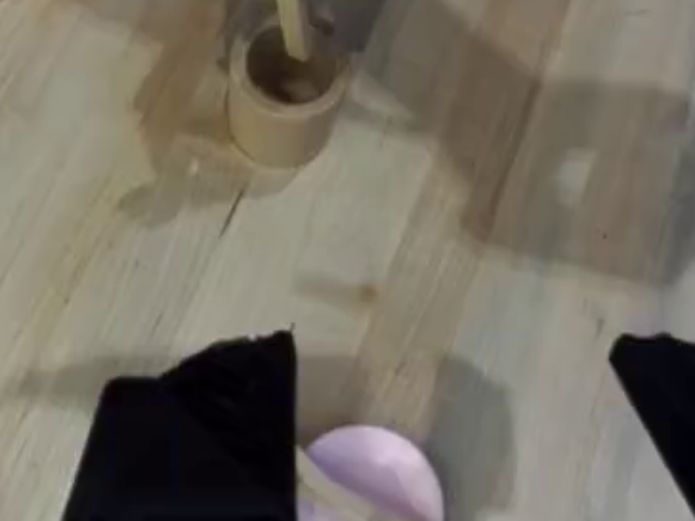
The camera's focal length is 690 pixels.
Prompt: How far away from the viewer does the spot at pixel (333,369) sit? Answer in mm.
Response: 357

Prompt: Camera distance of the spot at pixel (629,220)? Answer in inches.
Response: 16.2

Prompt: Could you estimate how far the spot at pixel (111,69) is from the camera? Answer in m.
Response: 0.381

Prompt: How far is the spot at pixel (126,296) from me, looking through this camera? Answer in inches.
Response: 13.7

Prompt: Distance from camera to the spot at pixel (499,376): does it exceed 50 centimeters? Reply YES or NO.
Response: NO

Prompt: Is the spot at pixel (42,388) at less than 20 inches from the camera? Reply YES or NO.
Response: YES

